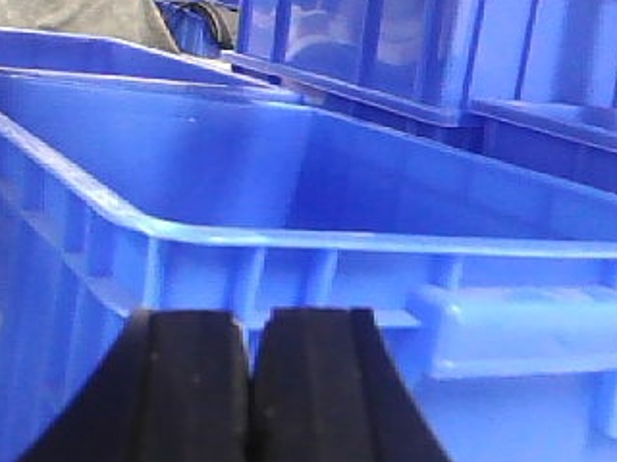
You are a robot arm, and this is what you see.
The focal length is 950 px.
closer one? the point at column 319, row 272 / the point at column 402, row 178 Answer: The point at column 319, row 272.
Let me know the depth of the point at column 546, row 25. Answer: 90.6 cm.
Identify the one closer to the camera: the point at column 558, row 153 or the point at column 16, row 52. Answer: The point at column 558, row 153.
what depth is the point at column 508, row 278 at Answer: 35.5 cm.
